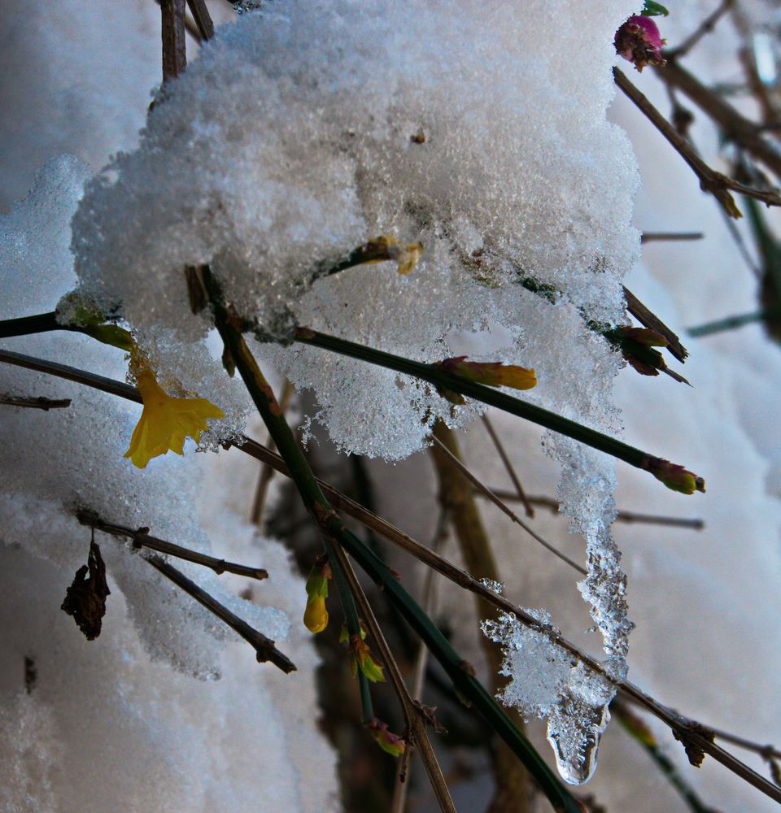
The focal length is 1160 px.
The longest measurement of the red-tipped bud at pixel column 490, row 372 is around 0.02 meters.
The span of the withered leaf at pixel column 88, row 594 from edge to edge is 0.01 meters.
The estimated width of the yellow flower at pixel column 166, row 421 is 0.02 meters.
When the withered leaf at pixel column 88, row 594 and the thin stick at pixel column 484, row 396 are compared by distance to the camera, the closer is the thin stick.
